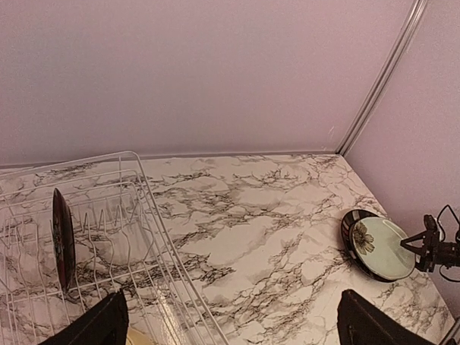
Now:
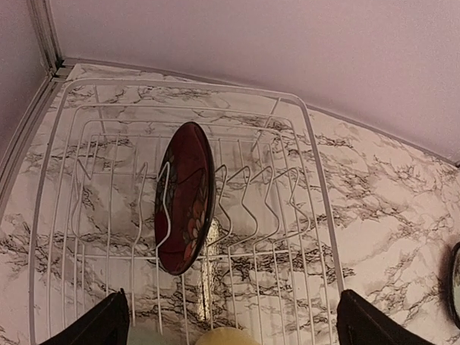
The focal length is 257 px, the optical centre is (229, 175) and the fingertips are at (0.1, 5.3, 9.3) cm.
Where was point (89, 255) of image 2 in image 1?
[19, 304]
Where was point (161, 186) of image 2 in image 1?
[56, 242]
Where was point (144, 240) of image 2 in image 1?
[54, 284]
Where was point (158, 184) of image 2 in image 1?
[54, 242]
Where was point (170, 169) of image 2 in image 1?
[57, 228]
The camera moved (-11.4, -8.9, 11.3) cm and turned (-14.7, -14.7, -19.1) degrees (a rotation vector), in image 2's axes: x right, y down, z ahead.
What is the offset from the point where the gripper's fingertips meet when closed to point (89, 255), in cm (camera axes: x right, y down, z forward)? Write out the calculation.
In image 1: (19, 304)
Lens distortion: too large to triangulate
Estimated depth ≈ 28.3 cm
Right of the camera ≈ -18.0 cm
Down from the camera ≈ 10.2 cm
From the fingertips = (right, down, depth) − fingertips = (-18.0, 10.2, 28.3) − (0.1, 5.3, 9.3) = (-18.1, 4.9, 19.0) cm
Would the fingertips close on that exact spot? no
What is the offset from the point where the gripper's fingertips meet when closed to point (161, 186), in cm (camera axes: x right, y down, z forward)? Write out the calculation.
In image 1: (56, 242)
Lens distortion: large, but it has little effect on this depth
Corrected for the turn = (56, 242) rotated by (14.7, 14.7, 19.1) degrees = (139, 129)
Disparity in y = 129 − 186 = -57 px
Pixels from centre = 129 − 175 = -46 px
Depth = (focal length × move down − pixels from centre × move ahead) / disparity = (257 × (-8.9) − (-46) × 11.3) / (-57) = (-2287.3 − (-519.8)) / (-57) = -1767.5 / (-57) = 31.0 cm
Right of the camera ≈ -8.5 cm
Down from the camera ≈ 1.3 cm
From the fingertips = (right, down, depth) − fingertips = (-8.5, 1.3, 31.0) − (0.1, 5.3, 9.3) = (-8.6, -4.0, 21.7) cm
Would the fingertips close on that exact spot? no
